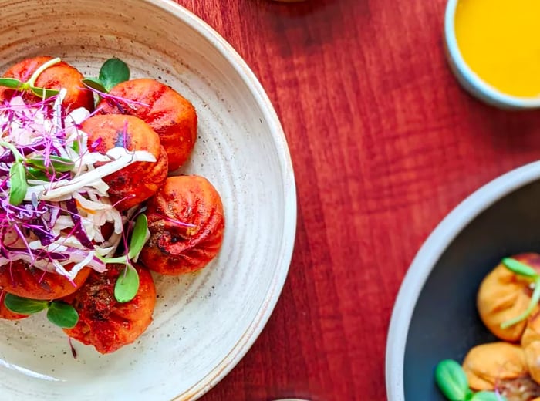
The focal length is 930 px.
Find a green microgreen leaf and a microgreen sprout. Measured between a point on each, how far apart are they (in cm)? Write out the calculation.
Green microgreen leaf: at (52, 163), depth ~ 47.8 cm
Microgreen sprout: at (130, 255), depth ~ 50.0 cm
Gap across the image ~ 6.1 cm
Depth gap = 50.0 - 47.8 = 2.2 cm
Distance = sqrt(gap across the image**2 + depth gap**2) = sqrt(6.1**2 + 2.2**2) = 6.5 cm
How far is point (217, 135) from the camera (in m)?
0.544
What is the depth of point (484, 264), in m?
0.535
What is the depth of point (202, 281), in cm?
54.4
